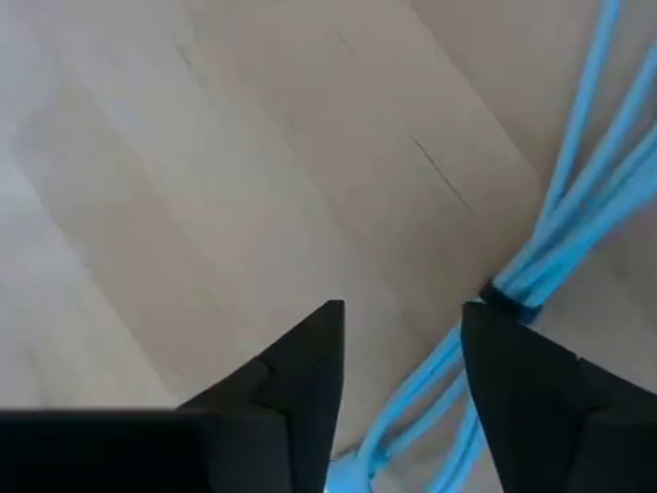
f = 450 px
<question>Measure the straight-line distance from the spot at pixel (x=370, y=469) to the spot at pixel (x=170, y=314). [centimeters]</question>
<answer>Roughly 8.3 centimeters in a straight line.</answer>
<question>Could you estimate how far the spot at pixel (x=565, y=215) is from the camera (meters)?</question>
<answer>0.095 meters or so.</answer>
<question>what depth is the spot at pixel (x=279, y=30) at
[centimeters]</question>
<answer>Its depth is about 12.0 centimeters.</answer>
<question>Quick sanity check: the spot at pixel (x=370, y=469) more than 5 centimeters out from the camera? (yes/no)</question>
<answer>Yes.</answer>
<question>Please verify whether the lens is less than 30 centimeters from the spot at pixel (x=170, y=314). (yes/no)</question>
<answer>Yes.</answer>
